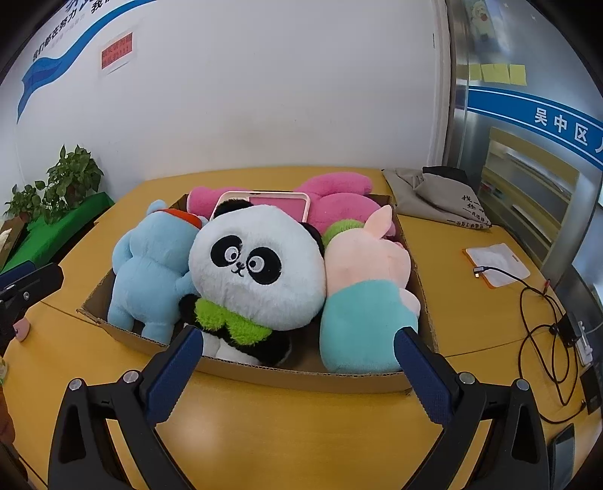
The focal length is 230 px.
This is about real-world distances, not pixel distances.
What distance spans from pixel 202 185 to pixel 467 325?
840 millimetres

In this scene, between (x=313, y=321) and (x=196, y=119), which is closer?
(x=313, y=321)

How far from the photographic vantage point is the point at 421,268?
0.382 meters

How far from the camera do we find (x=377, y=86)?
628 millimetres

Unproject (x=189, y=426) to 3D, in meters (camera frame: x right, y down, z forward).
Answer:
(-0.121, 0.183, 0.187)

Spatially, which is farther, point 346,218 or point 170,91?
point 170,91

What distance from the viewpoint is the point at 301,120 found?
0.742 meters

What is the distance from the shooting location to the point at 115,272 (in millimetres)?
268

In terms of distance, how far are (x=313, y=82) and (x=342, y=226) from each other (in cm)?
69.9

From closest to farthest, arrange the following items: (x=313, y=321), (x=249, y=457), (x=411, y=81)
(x=249, y=457) < (x=313, y=321) < (x=411, y=81)

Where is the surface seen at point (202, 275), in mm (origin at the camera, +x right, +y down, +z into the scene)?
(-98, 15, 222)

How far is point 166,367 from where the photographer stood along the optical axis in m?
0.071

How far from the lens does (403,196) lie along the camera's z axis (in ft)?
1.817

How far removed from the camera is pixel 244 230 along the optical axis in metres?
0.217

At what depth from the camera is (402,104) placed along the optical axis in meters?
0.654

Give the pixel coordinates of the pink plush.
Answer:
(339, 196)

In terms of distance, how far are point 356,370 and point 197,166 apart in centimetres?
98.2

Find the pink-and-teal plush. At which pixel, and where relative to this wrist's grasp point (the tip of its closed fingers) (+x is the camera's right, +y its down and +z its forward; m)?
[362, 302], offset (0.055, 0.000, 0.071)

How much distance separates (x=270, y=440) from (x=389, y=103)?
0.968m
